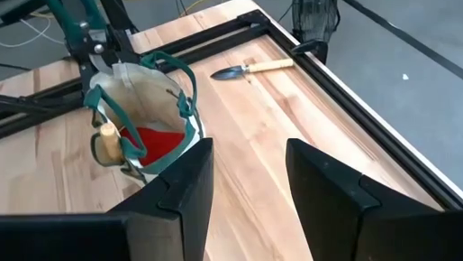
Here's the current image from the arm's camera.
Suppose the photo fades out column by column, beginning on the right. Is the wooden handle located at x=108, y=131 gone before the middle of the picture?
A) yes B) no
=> B) no
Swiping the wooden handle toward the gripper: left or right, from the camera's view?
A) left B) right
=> B) right
